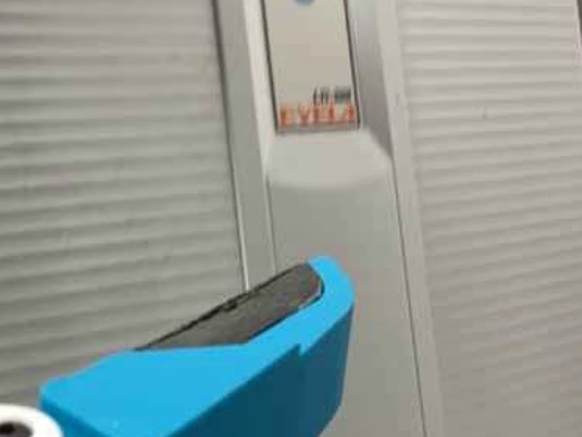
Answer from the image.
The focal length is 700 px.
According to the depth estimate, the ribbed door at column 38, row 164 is 22.2 cm from the camera.
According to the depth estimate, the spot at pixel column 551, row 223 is 32.4 cm from the camera.
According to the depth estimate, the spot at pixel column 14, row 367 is 21.9 cm from the camera.
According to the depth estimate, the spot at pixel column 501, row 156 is 31.1 cm from the camera.
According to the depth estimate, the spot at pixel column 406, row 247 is 28.3 cm from the camera.
